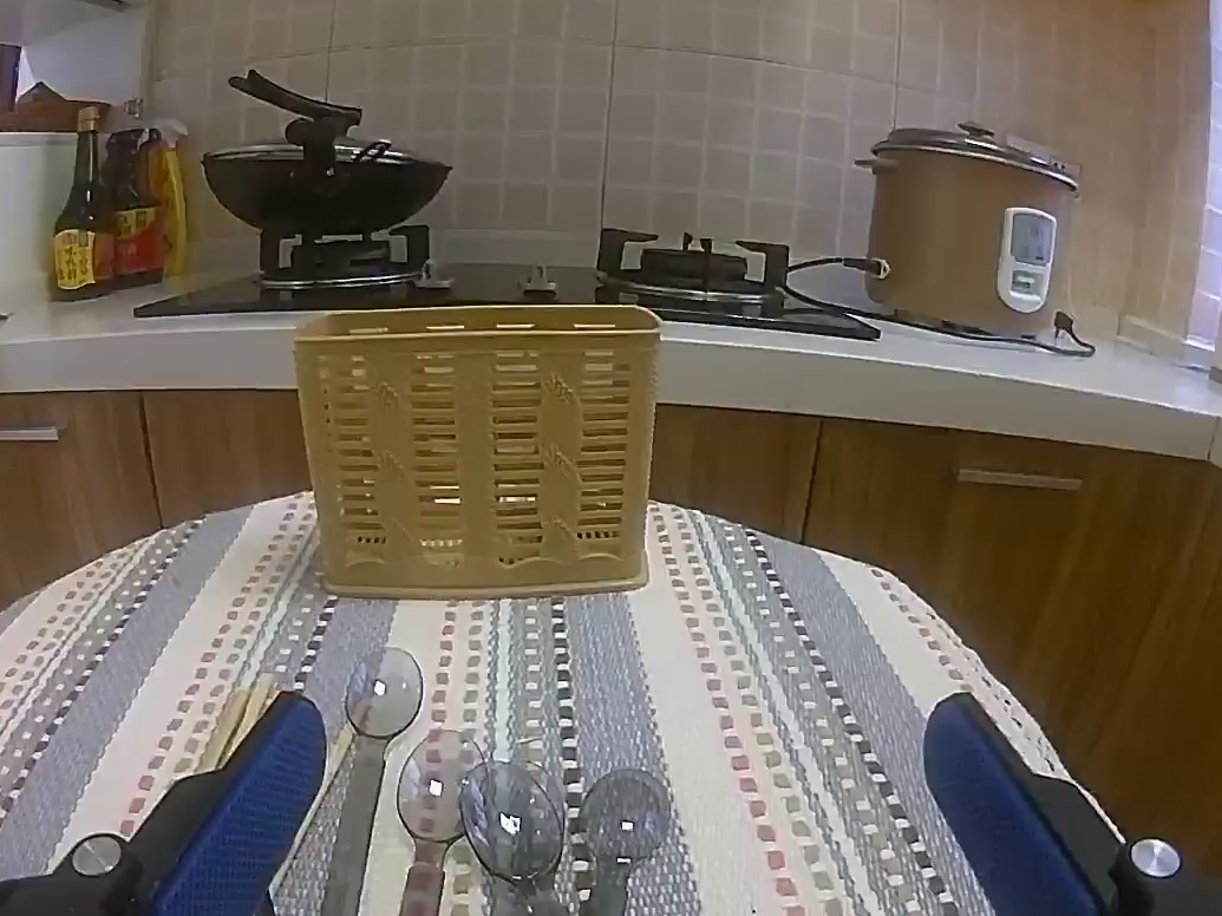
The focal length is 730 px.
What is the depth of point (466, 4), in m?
0.891
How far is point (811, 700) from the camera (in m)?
0.317
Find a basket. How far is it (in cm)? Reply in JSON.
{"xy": [478, 446], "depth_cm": 34.9}
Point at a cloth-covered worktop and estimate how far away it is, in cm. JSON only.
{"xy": [812, 741], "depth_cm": 29.2}
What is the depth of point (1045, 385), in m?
0.544
